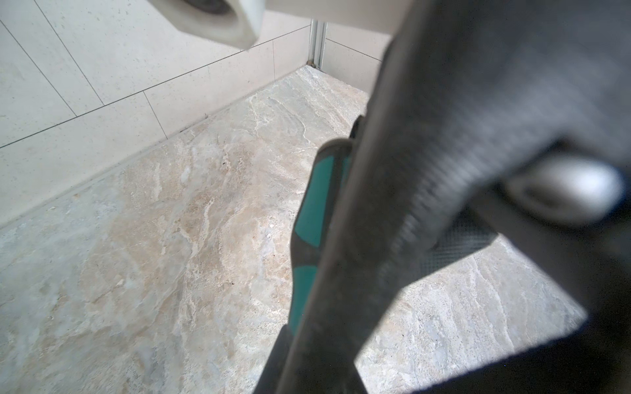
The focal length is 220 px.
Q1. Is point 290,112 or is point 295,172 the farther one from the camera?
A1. point 290,112

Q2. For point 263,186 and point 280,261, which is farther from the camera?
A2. point 263,186

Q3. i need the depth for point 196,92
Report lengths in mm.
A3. 443mm

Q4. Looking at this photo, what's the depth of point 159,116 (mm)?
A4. 410mm

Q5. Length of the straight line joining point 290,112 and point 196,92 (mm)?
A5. 191mm

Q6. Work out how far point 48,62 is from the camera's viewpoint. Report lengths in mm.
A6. 276mm

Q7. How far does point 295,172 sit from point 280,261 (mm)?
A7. 157mm

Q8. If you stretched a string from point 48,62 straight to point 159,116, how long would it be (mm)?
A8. 144mm

